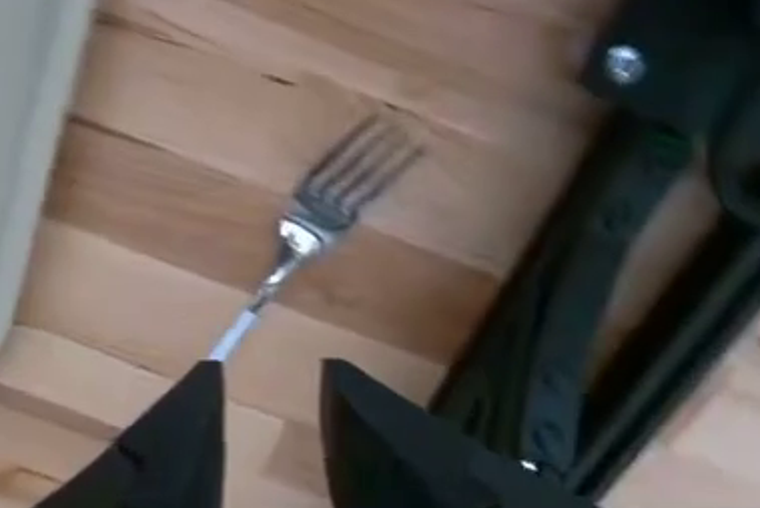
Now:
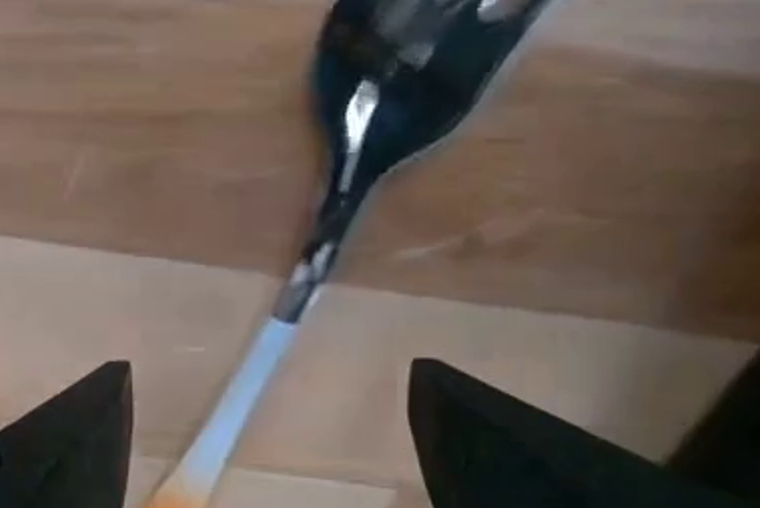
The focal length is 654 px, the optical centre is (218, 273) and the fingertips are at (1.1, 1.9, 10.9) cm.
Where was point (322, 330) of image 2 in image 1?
[267, 322]
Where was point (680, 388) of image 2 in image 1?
[417, 385]
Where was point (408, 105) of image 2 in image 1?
[314, 235]
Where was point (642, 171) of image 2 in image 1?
[399, 280]
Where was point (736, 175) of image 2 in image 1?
[436, 290]
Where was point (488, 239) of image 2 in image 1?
[338, 296]
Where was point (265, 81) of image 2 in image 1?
[261, 215]
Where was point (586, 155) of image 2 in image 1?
[378, 269]
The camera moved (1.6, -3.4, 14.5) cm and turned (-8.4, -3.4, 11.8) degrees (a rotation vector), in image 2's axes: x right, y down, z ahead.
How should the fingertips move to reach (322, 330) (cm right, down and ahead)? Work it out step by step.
In image 1: (267, 322)
Lens distortion: small
Corrected for the turn = (267, 322) rotated by (8.4, 3.4, -11.8) degrees = (305, 211)
Shift in y = 211 - 330 = -119 px
Pixels from centre = 211 - 273 = -62 px
Depth = (focal length × move down - pixels from centre × move ahead) / shift = (654 × (-3.4) - (-62) × 14.5) / (-119) = (-2223.6 - (-899)) / (-119) = -1324.6 / (-119) = 11.1 cm
Right of the camera = (x - centre x) × depth / focal length = (322 - 218) × 11.1 / 654 = 1.8 cm
Down from the camera = (y - centre y) × depth / focal length = (330 - 273) × 11.1 / 654 = 1.0 cm
Offset = (right, down, depth) - fingertips = (1.8, 1.0, 11.1) - (1.1, 1.9, 10.9) = (0.7, -0.9, 0.2) cm
Between the fingers? yes
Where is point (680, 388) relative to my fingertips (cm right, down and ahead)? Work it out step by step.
In image 1: (417, 385)
Lens distortion: small
Corrected for the turn = (417, 385) rotated by (8.4, 3.4, -11.8) degrees = (467, 243)
Shift in x = 467 - 680 = -213 px
Pixels from centre = 467 - 218 = 249 px
Depth = (focal length × move right - pixels from centre × move ahead) / shift = (654 × 1.6 - 249 × 14.5) / (-213) = (1046.4 - 3610.5) / (-213) = -2564.1 / (-213) = 12.0 cm
Right of the camera = (x - centre x) × depth / focal length = (680 - 218) × 12.0 / 654 = 8.5 cm
Down from the camera = (y - centre y) × depth / focal length = (388 - 273) × 12.0 / 654 = 2.1 cm
Offset = (right, down, depth) - fingertips = (8.5, 2.1, 12.0) - (1.1, 1.9, 10.9) = (7.4, 0.2, 1.1) cm
Between the fingers? no
